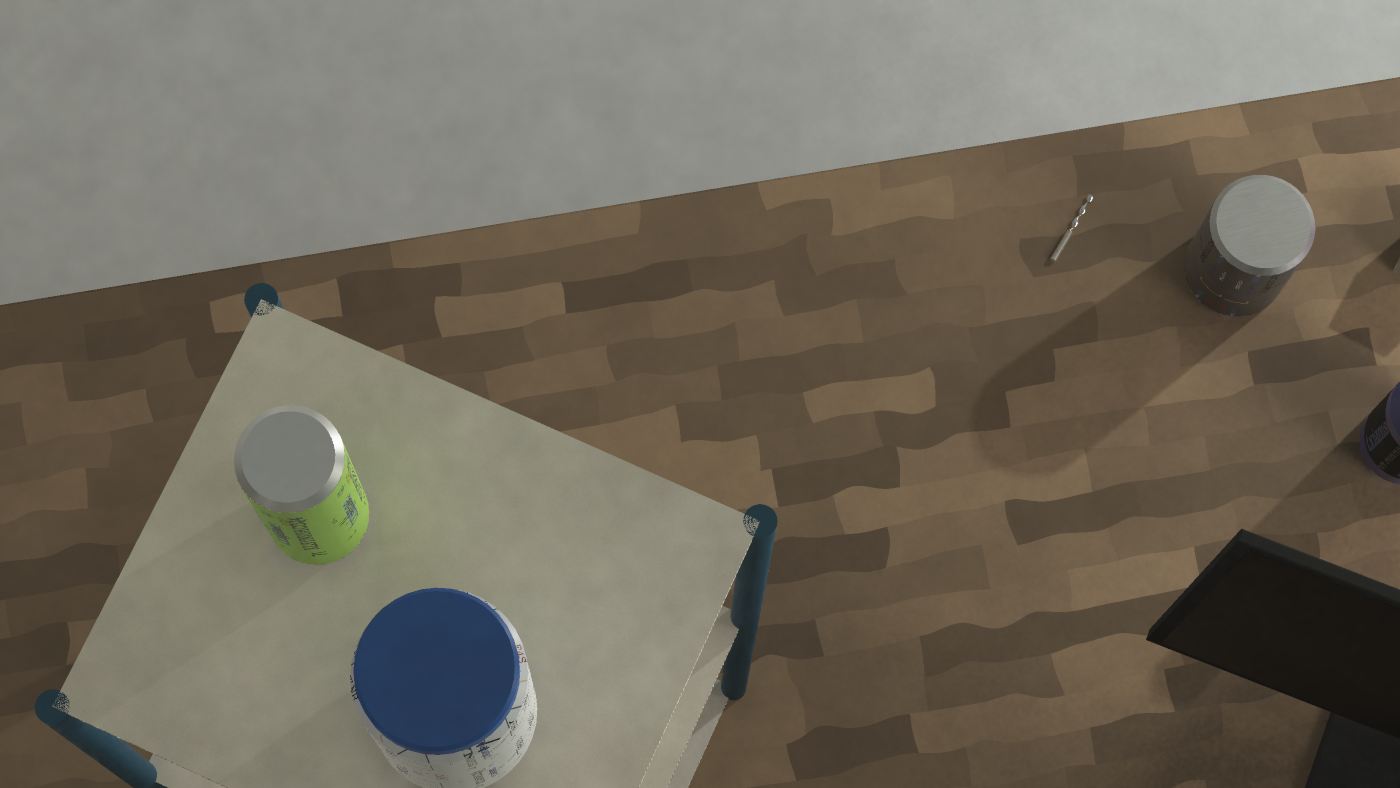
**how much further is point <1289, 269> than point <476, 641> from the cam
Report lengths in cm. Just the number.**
67

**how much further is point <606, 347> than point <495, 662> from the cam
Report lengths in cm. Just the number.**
76

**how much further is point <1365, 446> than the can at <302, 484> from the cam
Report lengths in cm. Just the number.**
71

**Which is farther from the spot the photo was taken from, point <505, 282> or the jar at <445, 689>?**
point <505, 282>

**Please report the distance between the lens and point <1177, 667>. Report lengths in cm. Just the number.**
208

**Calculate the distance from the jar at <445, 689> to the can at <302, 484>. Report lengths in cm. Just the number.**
12

